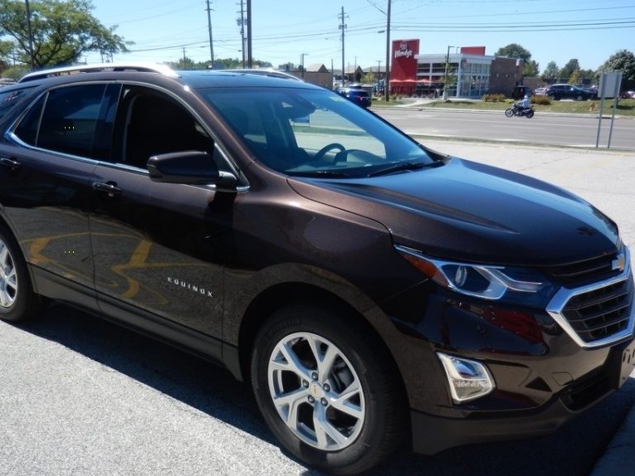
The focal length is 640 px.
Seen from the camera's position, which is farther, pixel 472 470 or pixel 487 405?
pixel 472 470

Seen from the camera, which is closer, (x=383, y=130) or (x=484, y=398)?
(x=484, y=398)

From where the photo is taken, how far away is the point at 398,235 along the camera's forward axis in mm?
2611

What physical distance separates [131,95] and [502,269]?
2.37 meters

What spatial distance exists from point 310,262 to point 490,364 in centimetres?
84

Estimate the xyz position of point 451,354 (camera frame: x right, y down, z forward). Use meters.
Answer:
(0.51, 0.44, 2.45)

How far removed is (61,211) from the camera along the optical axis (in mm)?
3982

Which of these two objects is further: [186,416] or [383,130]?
[383,130]

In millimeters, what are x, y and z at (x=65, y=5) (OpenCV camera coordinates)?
(-23214, -21468, 59236)

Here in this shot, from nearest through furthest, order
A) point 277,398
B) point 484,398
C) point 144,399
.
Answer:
point 484,398 → point 277,398 → point 144,399

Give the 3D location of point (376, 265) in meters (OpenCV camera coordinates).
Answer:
(0.24, 0.11, 2.60)

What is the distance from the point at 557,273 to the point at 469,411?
659 millimetres

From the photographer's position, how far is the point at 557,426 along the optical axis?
254 centimetres

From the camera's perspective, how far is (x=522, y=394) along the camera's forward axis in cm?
246

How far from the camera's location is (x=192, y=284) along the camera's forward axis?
129 inches

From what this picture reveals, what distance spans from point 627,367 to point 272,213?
1.71 meters

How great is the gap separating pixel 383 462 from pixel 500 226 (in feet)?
3.93

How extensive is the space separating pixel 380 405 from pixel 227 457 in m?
0.90

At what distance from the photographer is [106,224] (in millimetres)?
3683

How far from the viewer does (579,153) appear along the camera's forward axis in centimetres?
1636

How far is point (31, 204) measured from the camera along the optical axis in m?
4.19

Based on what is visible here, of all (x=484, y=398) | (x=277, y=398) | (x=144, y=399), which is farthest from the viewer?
(x=144, y=399)

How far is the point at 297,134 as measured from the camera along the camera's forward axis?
12.9 ft
